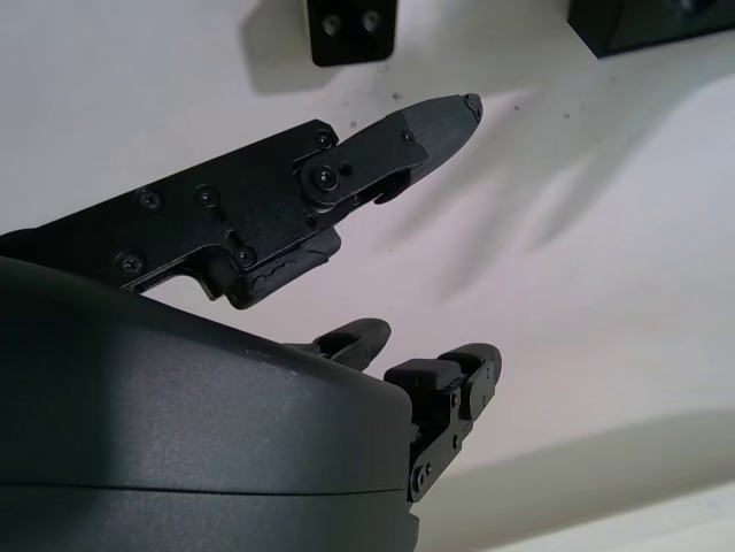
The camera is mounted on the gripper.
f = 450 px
Euclidean distance the spot at pixel x=648, y=62 to the spot at pixel x=493, y=185 (cm): 12.4
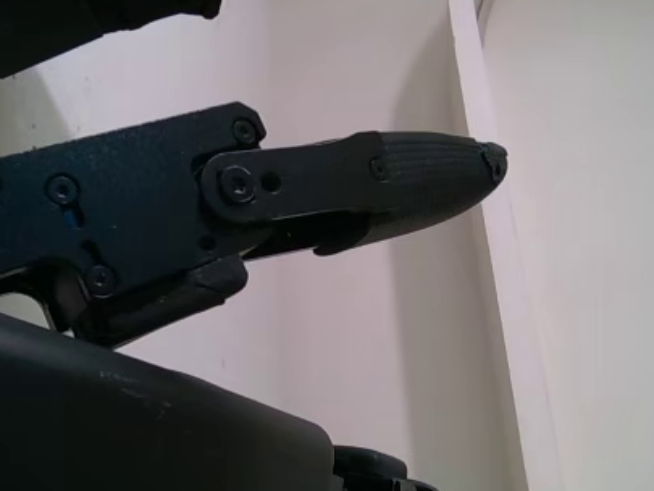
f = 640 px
Euclidean distance the spot at pixel x=33, y=75 to the spot at pixel x=241, y=4 (cm): 45.9
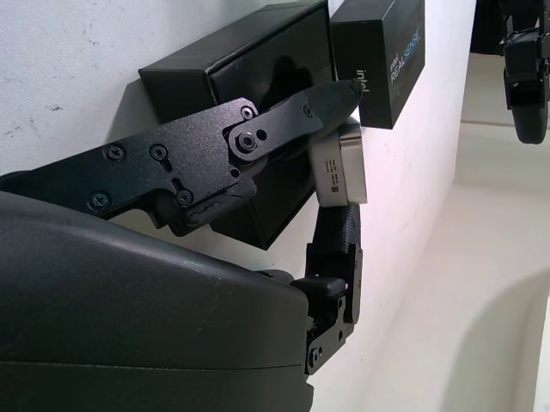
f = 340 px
Euclidean distance the spot at pixel x=462, y=147 to the spot at pixel x=61, y=135 (cm): 146.0
